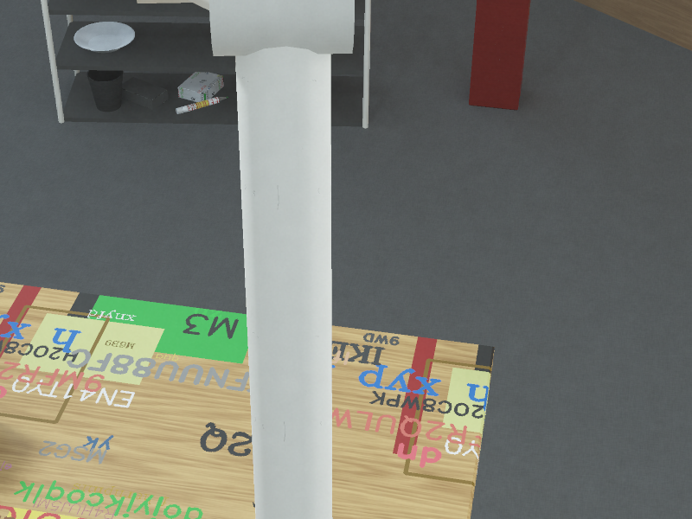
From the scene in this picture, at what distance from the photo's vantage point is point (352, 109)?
10.319 feet

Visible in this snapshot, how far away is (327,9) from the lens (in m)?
0.52

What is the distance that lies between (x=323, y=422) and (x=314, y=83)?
0.18 metres

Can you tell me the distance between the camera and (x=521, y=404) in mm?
2379

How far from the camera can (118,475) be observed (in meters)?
1.09

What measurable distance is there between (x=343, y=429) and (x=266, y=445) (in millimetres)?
494

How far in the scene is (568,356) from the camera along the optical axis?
2.48m

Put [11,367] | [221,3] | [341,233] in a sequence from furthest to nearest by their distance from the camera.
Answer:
1. [341,233]
2. [11,367]
3. [221,3]

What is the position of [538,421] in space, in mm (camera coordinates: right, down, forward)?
(343, 289, 2345)

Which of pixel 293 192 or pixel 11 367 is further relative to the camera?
pixel 11 367

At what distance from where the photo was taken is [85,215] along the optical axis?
2817 mm

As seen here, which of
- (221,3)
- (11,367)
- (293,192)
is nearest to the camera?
(221,3)

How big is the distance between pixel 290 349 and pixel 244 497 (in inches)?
19.30

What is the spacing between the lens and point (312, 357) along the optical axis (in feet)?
2.03

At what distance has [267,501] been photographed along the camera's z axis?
2.183 feet

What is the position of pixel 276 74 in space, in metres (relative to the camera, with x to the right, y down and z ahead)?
(-0.029, -0.076, 0.539)

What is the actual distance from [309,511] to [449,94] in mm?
2626

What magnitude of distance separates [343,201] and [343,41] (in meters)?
2.34

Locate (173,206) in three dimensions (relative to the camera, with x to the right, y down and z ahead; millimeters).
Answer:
(-374, -115, 2847)

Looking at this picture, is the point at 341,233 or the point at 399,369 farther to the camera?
the point at 341,233

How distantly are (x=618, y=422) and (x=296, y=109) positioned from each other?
190.1 cm

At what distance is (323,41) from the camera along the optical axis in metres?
0.53
